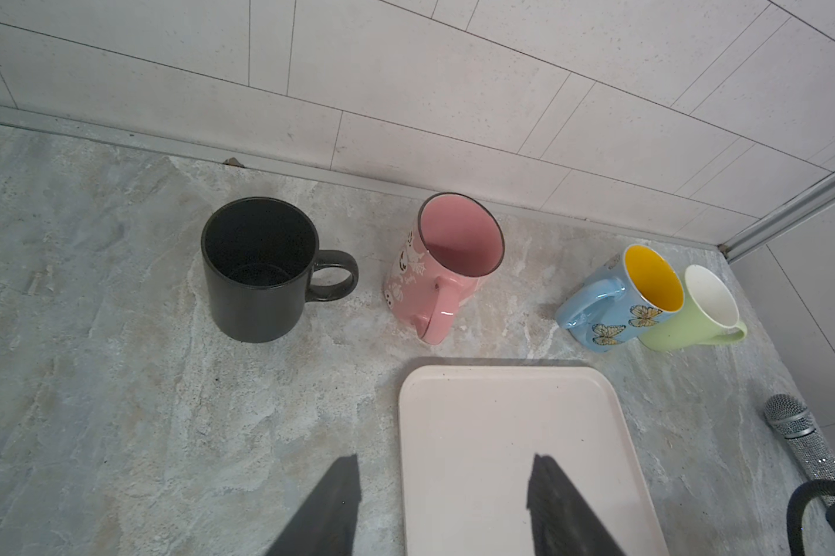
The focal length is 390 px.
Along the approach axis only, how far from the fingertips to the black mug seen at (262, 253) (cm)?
25.6 centimetres along the approach axis.
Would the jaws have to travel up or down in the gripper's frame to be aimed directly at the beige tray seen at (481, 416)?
Go down.
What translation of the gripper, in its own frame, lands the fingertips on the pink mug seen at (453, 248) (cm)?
In the end effector's own frame, reaching the pink mug seen at (453, 248) takes a move of 0.6 centimetres right, 10.1 centimetres down and 30.2 centimetres forward.
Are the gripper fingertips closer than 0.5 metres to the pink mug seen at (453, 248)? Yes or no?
Yes
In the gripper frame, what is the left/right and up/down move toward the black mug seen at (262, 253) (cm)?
It's 16.9 centimetres left and 8.1 centimetres down in the gripper's frame.
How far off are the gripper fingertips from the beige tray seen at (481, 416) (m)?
approx 0.315 metres
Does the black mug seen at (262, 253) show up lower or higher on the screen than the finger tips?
The black mug seen at (262, 253) is higher in the 2D image.
